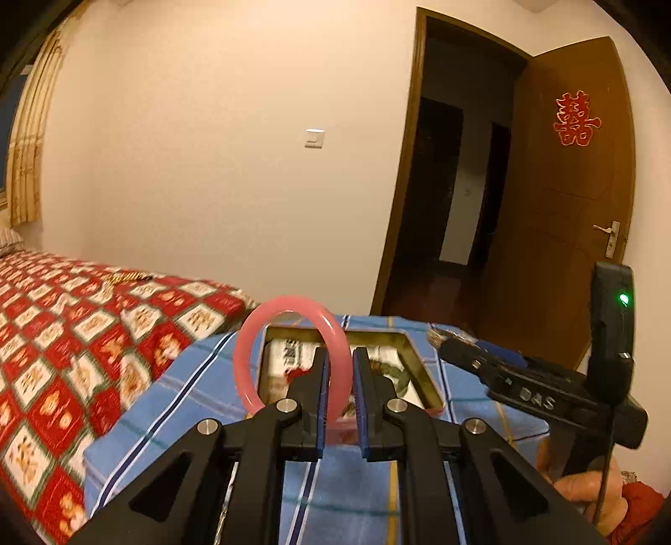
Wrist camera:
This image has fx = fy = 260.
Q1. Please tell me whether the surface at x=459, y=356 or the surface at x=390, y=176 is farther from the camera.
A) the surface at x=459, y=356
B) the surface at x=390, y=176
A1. B)

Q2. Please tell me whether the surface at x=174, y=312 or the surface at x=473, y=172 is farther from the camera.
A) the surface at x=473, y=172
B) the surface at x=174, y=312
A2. A)

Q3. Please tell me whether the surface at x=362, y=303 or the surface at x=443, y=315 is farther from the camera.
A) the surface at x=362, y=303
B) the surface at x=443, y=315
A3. B)

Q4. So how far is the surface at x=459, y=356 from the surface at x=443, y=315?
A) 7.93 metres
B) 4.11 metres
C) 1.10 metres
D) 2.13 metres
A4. D)

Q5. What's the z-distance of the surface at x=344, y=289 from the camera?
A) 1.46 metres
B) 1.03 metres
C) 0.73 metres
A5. A)

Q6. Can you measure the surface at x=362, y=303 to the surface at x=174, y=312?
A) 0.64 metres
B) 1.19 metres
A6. B)

